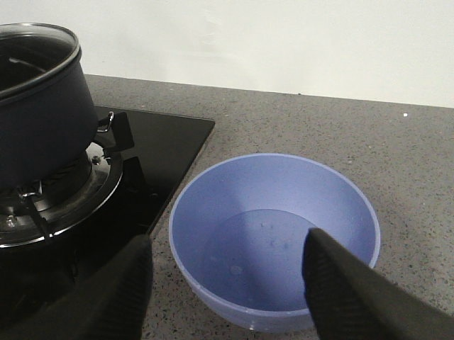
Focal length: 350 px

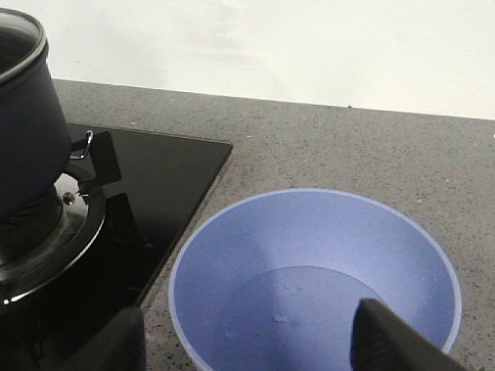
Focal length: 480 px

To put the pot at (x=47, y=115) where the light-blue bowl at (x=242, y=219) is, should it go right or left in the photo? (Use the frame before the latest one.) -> right
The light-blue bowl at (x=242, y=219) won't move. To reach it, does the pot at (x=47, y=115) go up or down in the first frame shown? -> down
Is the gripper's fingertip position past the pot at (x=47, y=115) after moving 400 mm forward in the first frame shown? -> Yes.
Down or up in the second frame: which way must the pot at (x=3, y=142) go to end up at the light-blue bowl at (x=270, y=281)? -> down
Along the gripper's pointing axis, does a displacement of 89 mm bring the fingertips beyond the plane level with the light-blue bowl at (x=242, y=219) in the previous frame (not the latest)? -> No.
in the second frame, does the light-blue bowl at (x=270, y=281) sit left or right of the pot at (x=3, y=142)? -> right
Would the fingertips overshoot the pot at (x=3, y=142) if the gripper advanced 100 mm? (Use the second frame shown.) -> No.
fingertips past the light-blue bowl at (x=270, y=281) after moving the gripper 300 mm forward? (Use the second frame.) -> Yes.
